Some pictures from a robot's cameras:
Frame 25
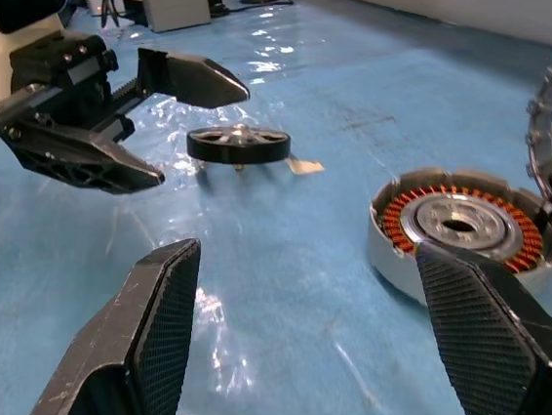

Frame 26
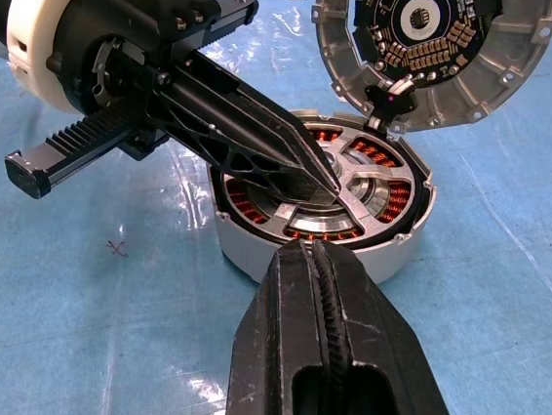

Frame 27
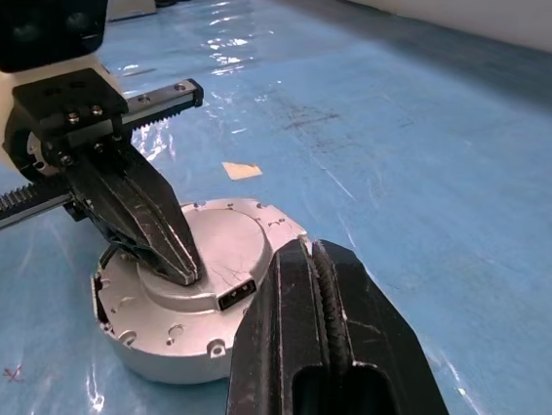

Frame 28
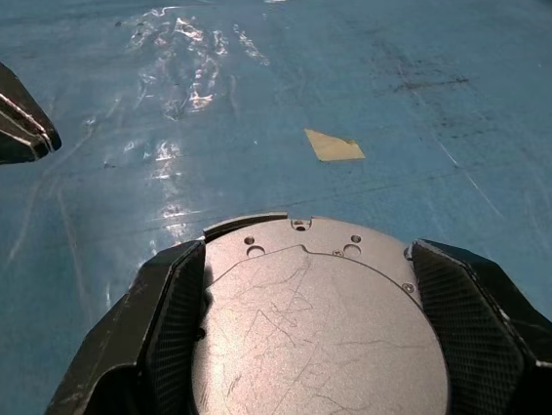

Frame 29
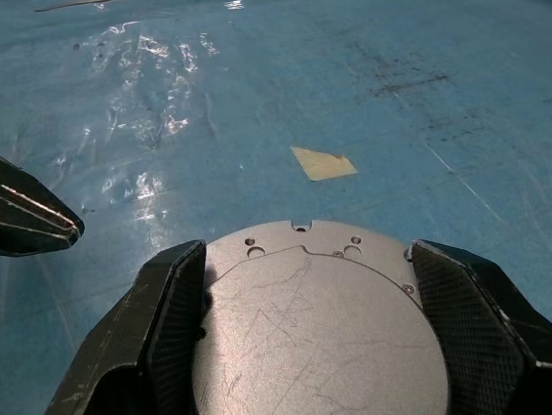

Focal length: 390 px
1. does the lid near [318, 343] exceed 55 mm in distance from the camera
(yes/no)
Yes
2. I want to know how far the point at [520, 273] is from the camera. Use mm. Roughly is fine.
Around 153 mm
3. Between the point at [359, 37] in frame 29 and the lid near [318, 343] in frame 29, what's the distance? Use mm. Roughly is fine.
Around 269 mm
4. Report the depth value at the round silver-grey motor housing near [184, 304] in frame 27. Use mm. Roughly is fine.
Around 146 mm
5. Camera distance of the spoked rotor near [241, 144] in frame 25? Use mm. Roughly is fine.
Around 278 mm
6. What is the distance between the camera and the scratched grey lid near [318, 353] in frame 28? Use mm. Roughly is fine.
Around 81 mm
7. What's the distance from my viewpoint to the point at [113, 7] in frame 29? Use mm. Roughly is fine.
Around 334 mm
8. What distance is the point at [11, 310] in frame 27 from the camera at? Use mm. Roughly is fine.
Around 197 mm
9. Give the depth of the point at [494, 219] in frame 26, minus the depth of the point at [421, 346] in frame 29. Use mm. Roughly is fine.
109 mm
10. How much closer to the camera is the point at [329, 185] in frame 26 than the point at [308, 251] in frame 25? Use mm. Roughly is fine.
95 mm
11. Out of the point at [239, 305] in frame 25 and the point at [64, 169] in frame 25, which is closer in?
The point at [64, 169] in frame 25
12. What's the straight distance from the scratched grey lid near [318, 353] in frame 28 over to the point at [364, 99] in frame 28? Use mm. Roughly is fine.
Around 190 mm
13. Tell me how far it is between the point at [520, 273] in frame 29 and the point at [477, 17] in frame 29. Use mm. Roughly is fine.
Around 254 mm
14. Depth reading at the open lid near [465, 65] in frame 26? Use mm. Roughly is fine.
Around 150 mm
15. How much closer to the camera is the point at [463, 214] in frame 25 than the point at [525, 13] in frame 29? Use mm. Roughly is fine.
114 mm
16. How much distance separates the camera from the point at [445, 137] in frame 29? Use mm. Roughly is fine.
Around 212 mm
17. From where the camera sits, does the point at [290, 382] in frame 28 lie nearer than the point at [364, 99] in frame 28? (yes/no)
Yes
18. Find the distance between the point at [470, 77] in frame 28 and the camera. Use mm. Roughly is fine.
Around 262 mm
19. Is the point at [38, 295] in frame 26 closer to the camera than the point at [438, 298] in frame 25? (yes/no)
No
